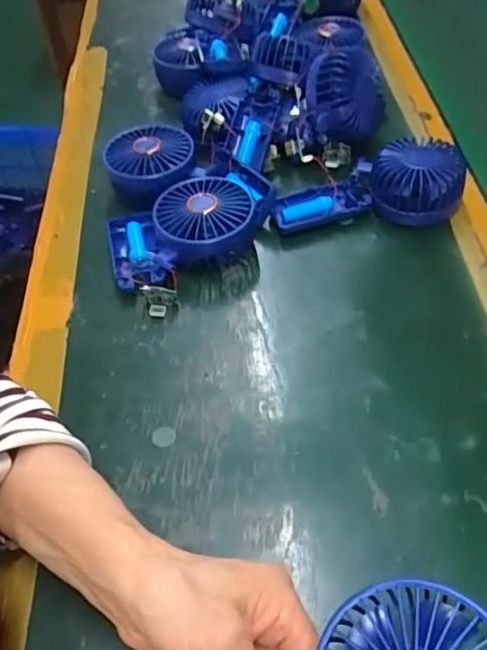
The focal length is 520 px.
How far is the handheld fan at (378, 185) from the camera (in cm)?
48.4
